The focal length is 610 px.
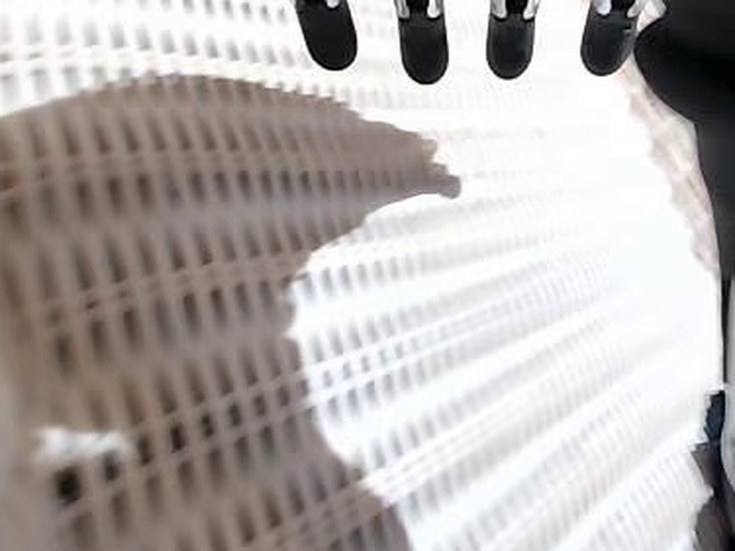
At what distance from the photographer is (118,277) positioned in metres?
0.13

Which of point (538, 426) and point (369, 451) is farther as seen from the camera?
point (538, 426)

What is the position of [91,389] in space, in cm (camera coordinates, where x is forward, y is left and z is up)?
(11.7, 4.8, -2.0)

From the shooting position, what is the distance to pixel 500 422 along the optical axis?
7.68 inches

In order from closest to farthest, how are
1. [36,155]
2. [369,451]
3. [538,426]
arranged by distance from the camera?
[36,155] < [369,451] < [538,426]

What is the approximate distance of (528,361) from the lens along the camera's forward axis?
21.2cm

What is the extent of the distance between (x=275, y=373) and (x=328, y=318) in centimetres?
2.3

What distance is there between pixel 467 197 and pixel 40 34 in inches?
5.32

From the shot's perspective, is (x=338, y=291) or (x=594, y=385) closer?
(x=338, y=291)

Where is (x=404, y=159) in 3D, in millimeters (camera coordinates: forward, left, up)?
(199, -12, 38)

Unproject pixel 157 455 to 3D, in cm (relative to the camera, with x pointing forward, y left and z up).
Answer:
(12.1, 3.8, -3.3)

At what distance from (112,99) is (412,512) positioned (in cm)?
12.3

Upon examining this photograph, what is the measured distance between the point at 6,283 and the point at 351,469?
3.31 inches

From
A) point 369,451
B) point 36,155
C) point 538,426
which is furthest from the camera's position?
point 538,426

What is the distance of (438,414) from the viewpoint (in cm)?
17.9

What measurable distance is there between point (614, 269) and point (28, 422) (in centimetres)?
22.6

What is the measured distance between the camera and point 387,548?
0.15 meters

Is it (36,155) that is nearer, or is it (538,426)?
(36,155)

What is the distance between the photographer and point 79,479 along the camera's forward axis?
11.2cm

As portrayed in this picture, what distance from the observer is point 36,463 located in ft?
0.35

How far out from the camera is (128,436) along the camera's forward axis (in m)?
0.12

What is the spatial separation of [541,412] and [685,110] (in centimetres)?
16.4

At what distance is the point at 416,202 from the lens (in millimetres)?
197
